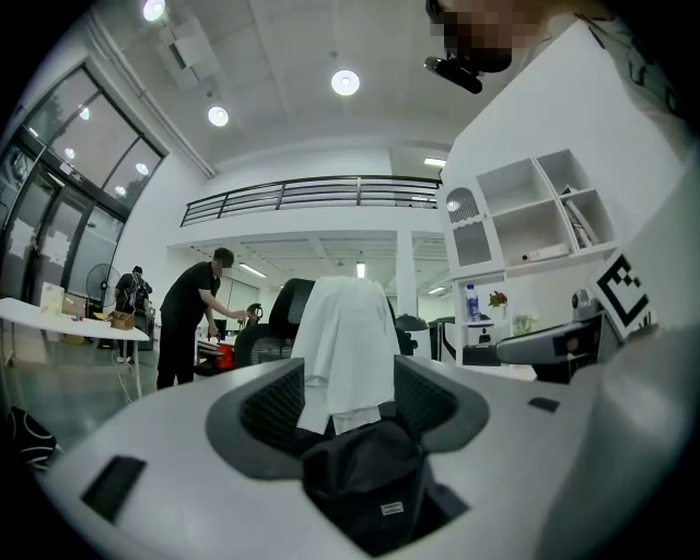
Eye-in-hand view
Q: What's the camera depth reading for the spot at x=393, y=146?
1: 327.5 cm
2: 207.1 cm
3: 517.8 cm
4: 818.6 cm
A: 1
Q: How far off is the spot at x=461, y=256 from whoever took this picture?
1: 85.3 cm
2: 119.6 cm
A: 1
Q: Could you estimate how far the spot at x=370, y=319 is from the camera?
1: 28.7 cm
2: 61.2 cm
3: 41.9 cm
A: 3
